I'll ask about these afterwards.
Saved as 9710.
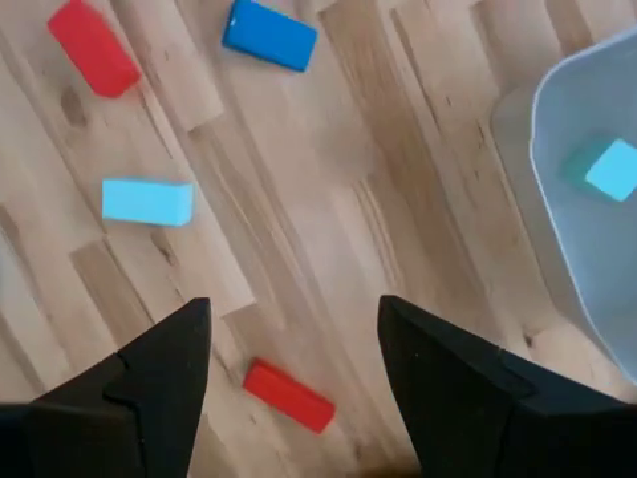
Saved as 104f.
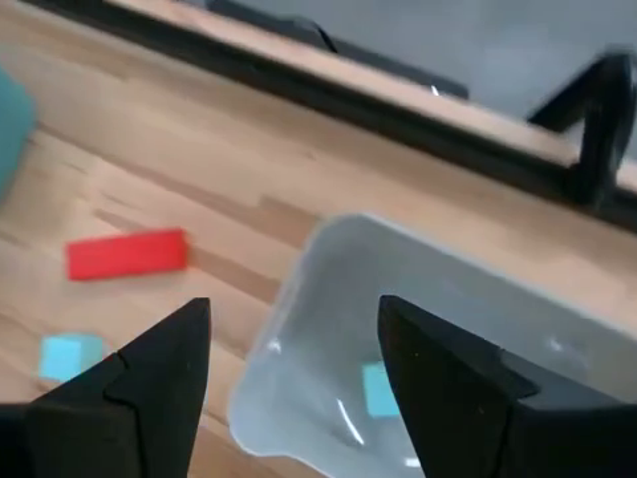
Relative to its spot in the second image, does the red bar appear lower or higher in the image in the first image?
lower
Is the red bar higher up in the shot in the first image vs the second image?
no
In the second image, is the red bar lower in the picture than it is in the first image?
no
